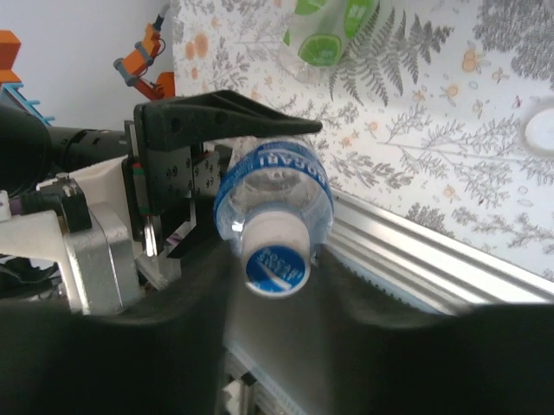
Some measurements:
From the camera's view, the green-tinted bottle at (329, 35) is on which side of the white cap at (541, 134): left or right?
left

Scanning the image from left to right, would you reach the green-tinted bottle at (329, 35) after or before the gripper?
after

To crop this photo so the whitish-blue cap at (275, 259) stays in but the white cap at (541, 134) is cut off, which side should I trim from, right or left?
right

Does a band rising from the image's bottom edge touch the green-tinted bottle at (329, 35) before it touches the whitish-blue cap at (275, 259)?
no

